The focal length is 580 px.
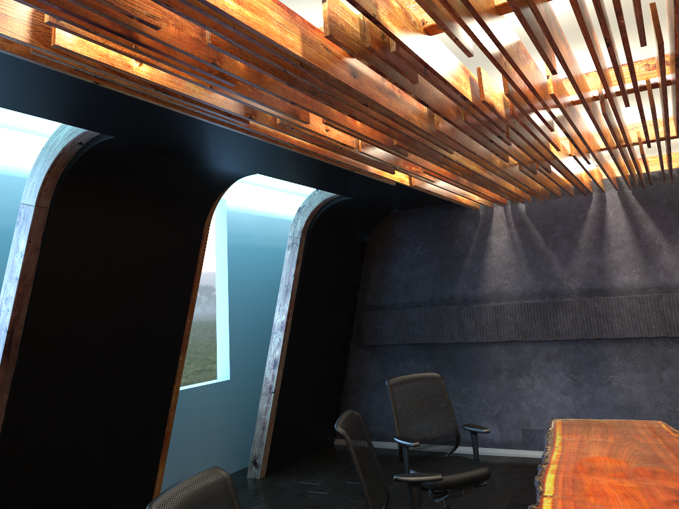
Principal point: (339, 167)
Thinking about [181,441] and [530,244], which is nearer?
[181,441]

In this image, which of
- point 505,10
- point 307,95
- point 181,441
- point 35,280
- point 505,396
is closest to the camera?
point 505,10

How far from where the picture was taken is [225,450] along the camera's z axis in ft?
22.4

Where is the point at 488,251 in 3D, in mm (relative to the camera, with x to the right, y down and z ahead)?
(1881, 1065, 7349)

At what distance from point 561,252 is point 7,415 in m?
5.76

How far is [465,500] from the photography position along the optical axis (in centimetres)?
542

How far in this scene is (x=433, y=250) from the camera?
25.3 ft

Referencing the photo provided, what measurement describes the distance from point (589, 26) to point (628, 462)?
265 cm

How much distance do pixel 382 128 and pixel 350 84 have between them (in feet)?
2.75

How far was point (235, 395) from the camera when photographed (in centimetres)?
713

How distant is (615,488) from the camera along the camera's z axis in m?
3.06

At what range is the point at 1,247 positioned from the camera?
4.95 metres

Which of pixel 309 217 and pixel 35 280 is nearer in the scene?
pixel 35 280

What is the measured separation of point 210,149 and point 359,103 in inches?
58.5

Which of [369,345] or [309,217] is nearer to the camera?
[309,217]

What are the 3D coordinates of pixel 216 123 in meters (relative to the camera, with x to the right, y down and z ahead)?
(-0.71, -0.25, 3.37)

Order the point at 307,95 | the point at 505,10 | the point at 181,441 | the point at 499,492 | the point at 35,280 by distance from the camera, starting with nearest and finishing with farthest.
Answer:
the point at 505,10
the point at 307,95
the point at 35,280
the point at 499,492
the point at 181,441

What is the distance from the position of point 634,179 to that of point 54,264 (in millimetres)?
5462

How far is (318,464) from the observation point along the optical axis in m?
6.99

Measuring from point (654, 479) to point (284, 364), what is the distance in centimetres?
434

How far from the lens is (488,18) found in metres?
2.41

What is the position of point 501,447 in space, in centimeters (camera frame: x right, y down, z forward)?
(192, 332, 688)

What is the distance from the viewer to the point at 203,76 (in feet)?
8.82
